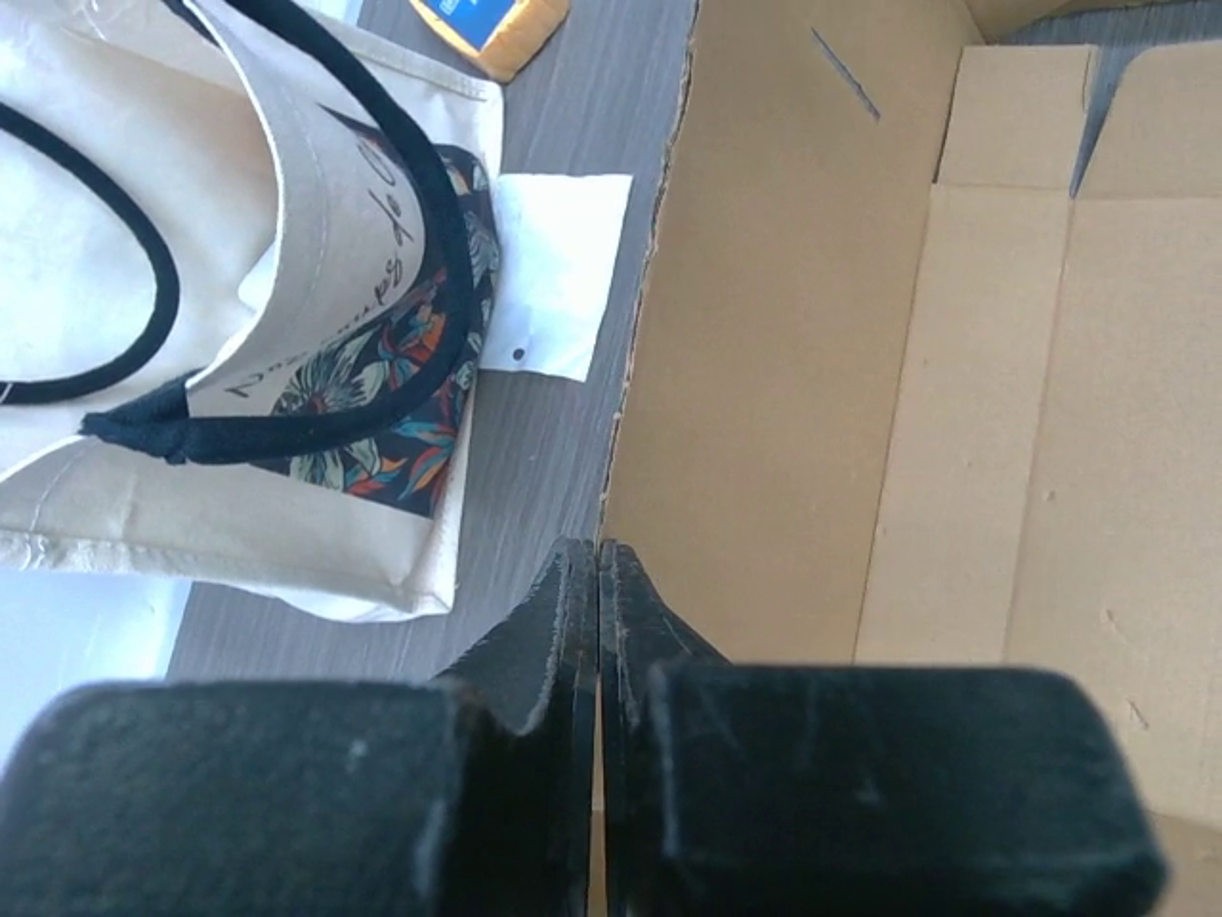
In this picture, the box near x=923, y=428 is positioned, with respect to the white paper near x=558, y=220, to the right.
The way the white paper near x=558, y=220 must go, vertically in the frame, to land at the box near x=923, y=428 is down.
